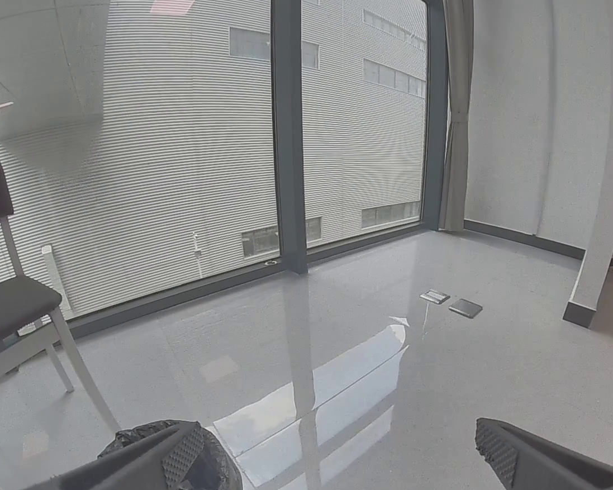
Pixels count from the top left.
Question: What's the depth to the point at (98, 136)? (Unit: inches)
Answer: Its depth is about 41.4 inches.

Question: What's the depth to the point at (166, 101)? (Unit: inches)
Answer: Its depth is about 46.9 inches.

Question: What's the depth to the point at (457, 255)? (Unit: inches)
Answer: Its depth is about 72.1 inches.

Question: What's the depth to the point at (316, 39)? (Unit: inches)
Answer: Its depth is about 59.3 inches.

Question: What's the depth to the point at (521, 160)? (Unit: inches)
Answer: Its depth is about 77.2 inches.

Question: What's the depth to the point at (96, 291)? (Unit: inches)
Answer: Its depth is about 45.2 inches.

